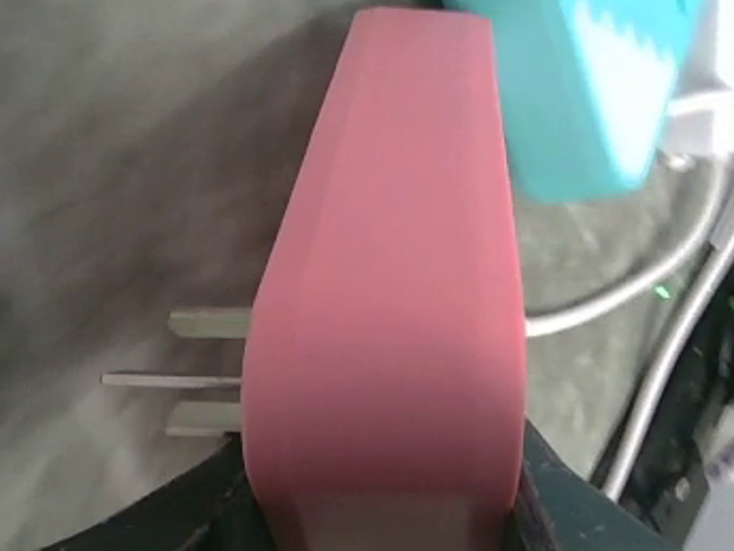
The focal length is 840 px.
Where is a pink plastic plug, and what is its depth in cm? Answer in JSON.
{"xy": [384, 356], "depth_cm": 9.9}
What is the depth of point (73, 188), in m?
0.152
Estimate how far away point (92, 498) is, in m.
0.168
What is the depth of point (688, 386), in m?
0.376
